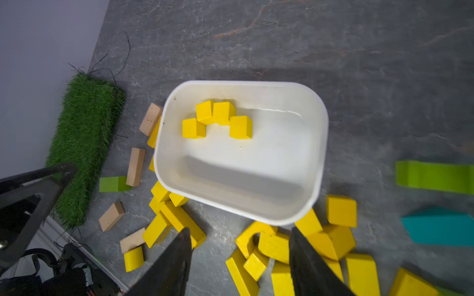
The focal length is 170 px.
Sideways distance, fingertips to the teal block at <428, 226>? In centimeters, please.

It comes to 21.2 cm right.

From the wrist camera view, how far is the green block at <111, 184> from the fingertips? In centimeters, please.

37.0 cm.

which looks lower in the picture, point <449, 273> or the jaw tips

In the picture, point <449, 273> appears lower than the jaw tips.

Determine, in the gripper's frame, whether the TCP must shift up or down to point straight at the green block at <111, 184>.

The gripper should go down.

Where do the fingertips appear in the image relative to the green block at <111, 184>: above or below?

The fingertips appear below the green block at <111, 184> in the image.

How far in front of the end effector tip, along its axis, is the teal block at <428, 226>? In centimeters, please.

6.7 cm ahead.

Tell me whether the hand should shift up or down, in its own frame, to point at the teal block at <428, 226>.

Move the gripper down.

